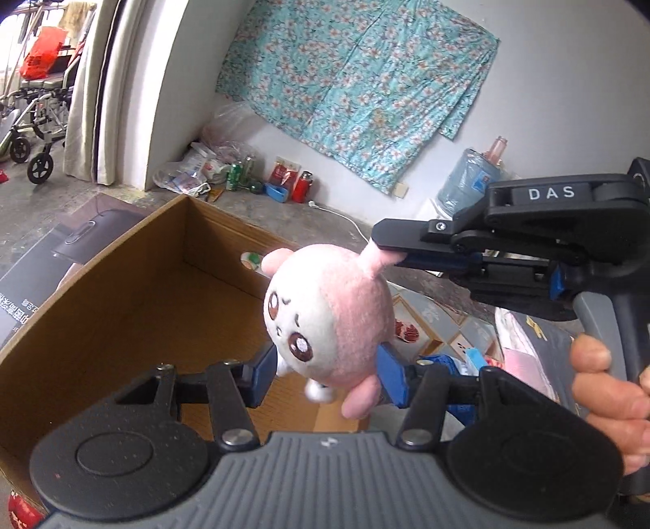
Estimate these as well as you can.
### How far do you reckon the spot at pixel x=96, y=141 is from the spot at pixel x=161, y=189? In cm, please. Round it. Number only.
48

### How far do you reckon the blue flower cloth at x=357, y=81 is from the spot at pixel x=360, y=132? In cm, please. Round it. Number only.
31

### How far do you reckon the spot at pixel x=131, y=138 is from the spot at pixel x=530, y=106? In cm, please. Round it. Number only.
221

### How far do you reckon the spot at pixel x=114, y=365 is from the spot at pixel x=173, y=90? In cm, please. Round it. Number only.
140

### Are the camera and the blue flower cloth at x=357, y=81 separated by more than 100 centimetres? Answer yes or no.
Yes

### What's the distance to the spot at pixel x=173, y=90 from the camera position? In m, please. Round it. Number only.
1.11

